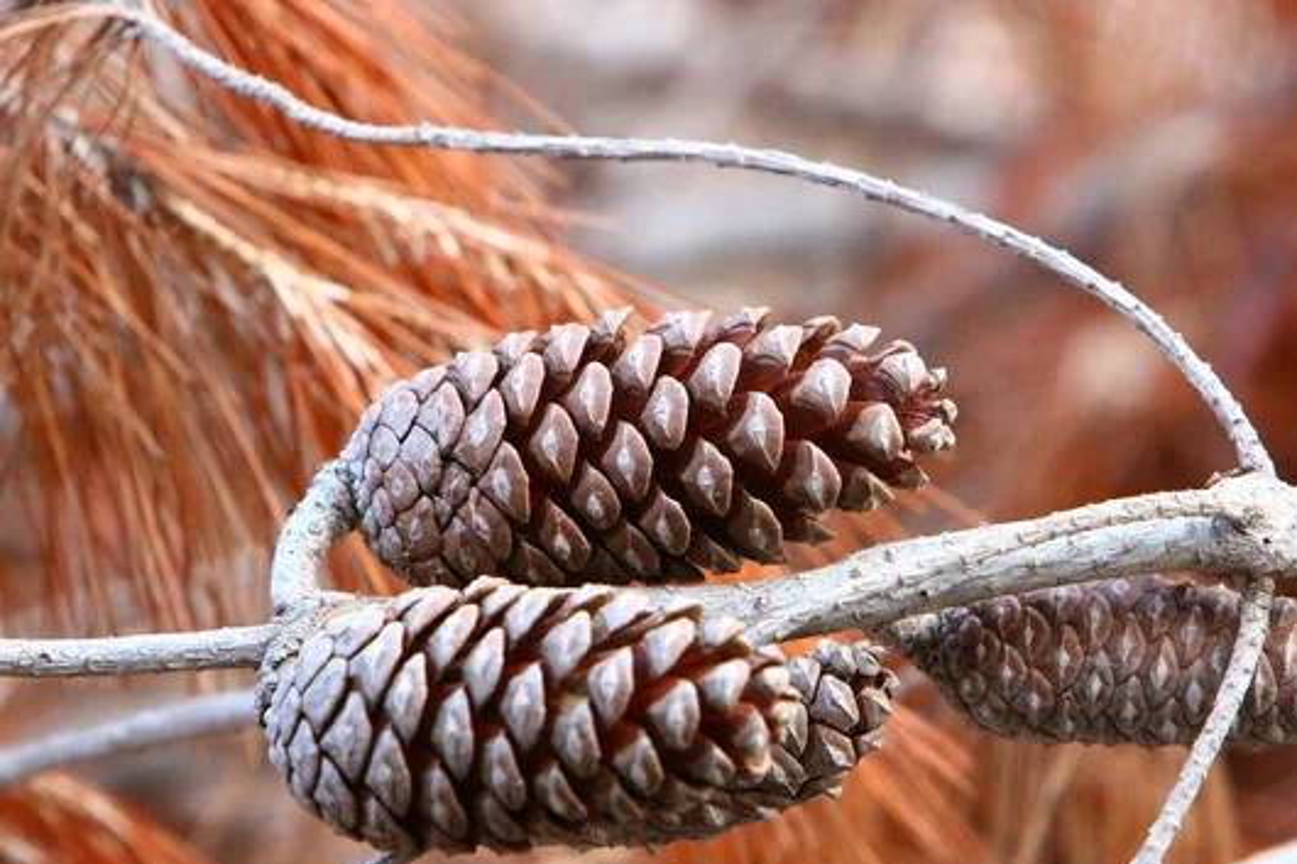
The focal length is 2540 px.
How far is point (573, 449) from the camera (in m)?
0.333
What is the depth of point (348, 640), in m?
0.312
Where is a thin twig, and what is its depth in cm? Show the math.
Pixel: (309, 539)
Edges: (277, 613), (341, 463)
Size in the image = √((341 − 277)² + (613 − 463)²) = 163 px
Actual size ≈ 2.2 cm
Depth = focal length × actual size / size in the image = 2540 × 2.2 / 163 = 34.3 cm
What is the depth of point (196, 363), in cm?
45.7
